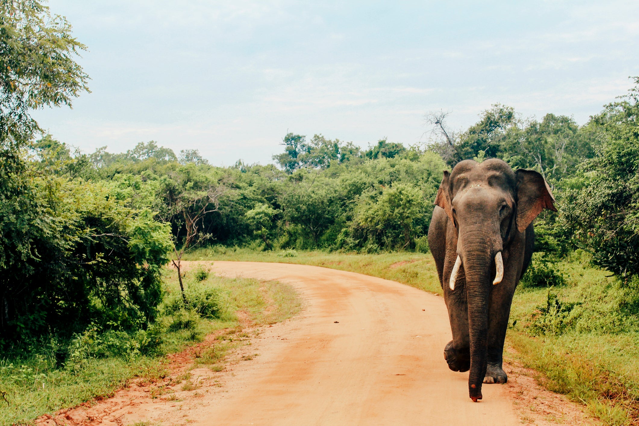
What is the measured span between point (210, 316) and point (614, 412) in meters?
9.50

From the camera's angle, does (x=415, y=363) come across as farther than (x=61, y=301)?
No

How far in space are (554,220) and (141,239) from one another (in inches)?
579

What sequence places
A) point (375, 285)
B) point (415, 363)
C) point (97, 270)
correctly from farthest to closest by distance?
1. point (375, 285)
2. point (97, 270)
3. point (415, 363)

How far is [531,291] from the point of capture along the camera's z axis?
48.4 ft

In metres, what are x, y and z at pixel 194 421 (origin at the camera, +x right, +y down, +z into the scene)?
(-1.44, 2.40, 5.74)

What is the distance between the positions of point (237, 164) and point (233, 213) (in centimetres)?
3440

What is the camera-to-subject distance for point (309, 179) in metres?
40.6

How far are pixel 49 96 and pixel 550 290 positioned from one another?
1244 cm

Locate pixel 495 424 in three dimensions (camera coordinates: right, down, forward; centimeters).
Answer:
(185, 222, 523)

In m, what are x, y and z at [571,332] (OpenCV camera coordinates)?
(5.09, 2.41, 10.05)

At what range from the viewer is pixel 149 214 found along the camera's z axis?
36.5 feet

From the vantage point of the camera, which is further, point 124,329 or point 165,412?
point 124,329

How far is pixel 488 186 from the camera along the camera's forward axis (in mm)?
6422

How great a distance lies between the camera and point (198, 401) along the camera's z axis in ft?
21.7

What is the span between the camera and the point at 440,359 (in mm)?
8195

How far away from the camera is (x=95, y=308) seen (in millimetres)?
10688

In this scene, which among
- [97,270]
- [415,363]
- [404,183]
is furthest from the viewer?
[404,183]

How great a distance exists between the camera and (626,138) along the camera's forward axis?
11.6m

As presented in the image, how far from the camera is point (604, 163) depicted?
1188 centimetres

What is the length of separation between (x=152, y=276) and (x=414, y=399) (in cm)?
685

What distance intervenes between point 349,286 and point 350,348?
856 centimetres

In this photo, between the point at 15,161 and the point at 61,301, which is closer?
the point at 15,161
